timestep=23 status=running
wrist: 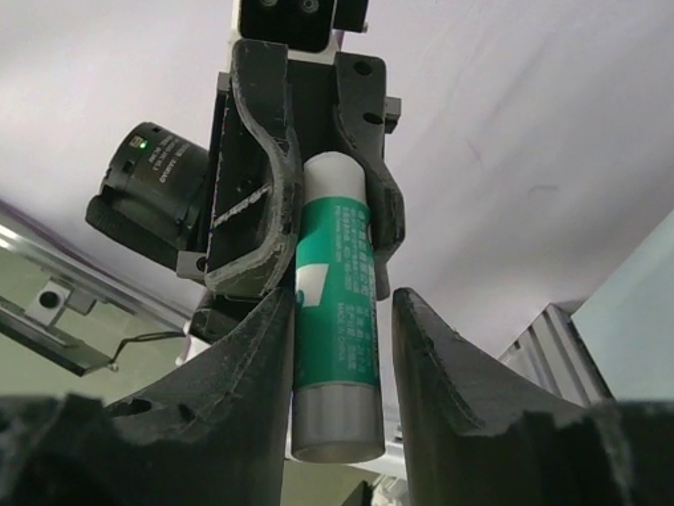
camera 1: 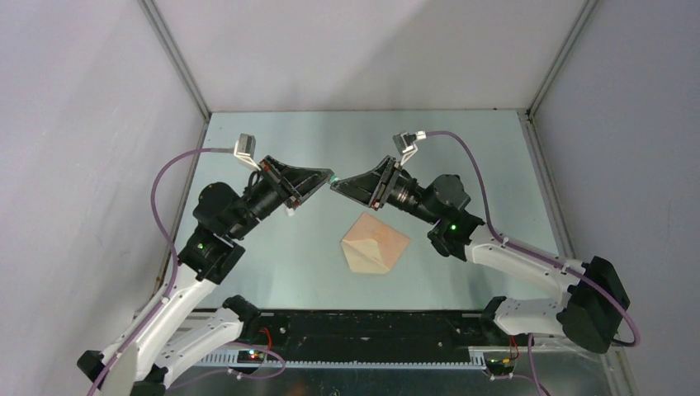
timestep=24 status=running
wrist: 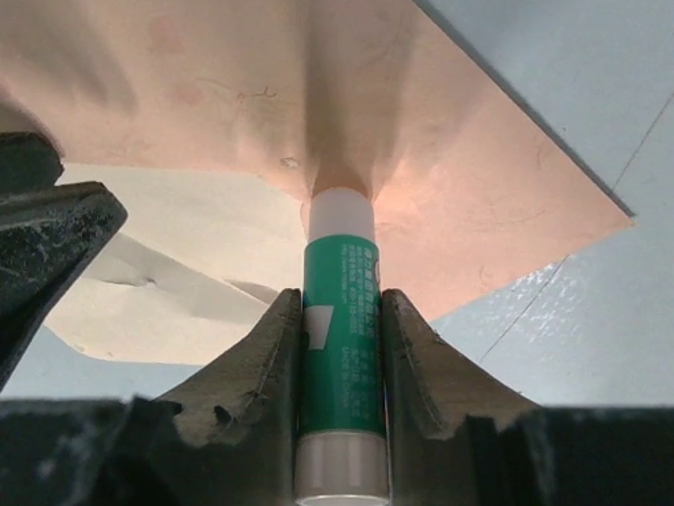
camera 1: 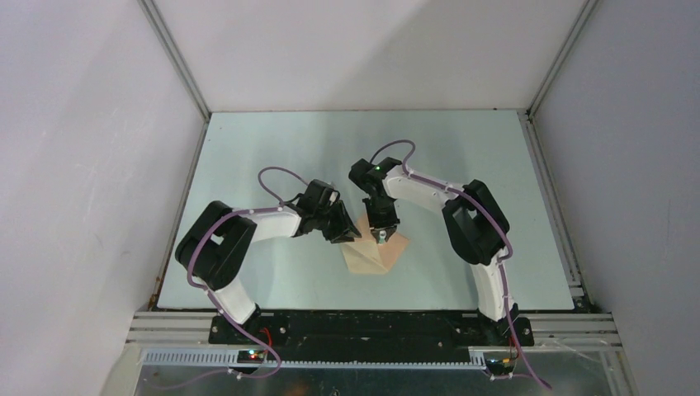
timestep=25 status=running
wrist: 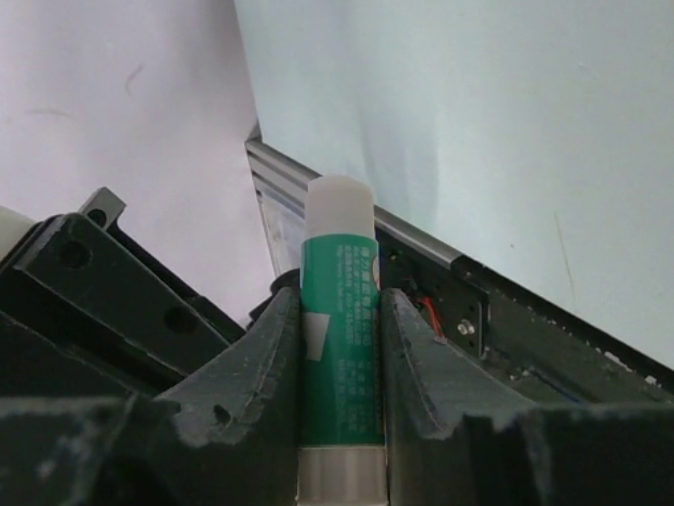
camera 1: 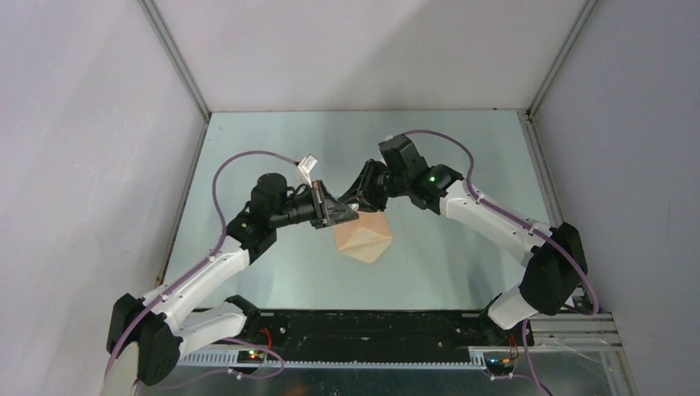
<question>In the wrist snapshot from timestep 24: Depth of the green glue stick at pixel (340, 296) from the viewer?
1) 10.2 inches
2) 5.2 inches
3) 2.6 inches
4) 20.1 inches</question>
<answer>2</answer>
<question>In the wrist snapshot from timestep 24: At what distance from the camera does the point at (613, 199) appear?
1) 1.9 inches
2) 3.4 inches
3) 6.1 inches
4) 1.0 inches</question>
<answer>3</answer>
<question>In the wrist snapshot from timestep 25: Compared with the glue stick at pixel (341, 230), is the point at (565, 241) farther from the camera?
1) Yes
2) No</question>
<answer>1</answer>
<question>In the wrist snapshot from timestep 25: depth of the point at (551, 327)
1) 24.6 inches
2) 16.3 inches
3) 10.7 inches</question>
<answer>2</answer>
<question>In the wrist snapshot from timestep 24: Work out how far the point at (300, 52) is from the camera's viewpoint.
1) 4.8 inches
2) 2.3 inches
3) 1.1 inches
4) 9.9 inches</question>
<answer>1</answer>
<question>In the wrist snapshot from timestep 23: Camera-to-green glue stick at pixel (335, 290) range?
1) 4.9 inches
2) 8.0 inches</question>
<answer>1</answer>
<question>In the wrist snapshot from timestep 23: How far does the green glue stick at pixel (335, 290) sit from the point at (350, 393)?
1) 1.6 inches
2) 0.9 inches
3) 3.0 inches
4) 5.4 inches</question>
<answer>2</answer>
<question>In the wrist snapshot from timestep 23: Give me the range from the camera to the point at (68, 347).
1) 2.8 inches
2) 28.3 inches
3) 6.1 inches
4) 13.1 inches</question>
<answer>2</answer>
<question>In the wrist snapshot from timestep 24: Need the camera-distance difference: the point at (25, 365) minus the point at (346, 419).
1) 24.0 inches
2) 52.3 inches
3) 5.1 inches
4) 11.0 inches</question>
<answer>3</answer>
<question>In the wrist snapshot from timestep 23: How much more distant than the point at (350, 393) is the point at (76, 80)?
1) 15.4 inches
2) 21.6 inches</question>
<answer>2</answer>
